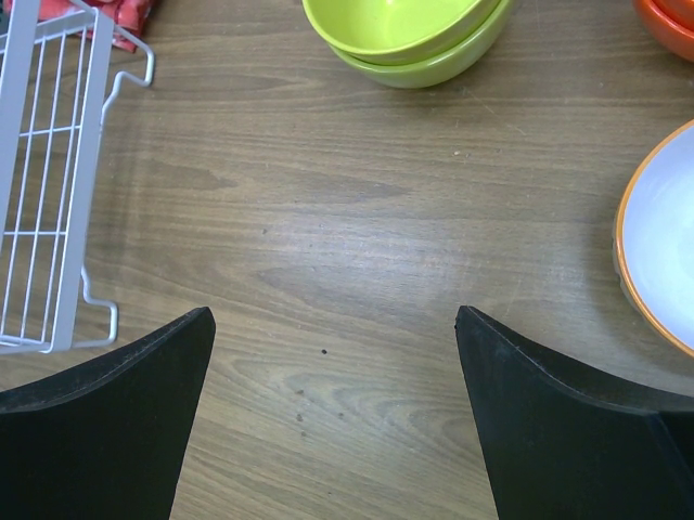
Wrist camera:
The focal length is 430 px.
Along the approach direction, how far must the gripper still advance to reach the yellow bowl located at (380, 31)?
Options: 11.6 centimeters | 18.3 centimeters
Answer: 18.3 centimeters
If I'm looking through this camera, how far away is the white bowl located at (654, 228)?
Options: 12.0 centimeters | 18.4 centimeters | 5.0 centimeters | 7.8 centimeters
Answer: 18.4 centimeters
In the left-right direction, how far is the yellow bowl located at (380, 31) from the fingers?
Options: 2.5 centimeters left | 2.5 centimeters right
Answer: 2.5 centimeters right
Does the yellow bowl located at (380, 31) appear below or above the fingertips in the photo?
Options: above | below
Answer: above
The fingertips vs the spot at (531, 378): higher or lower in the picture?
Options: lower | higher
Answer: higher
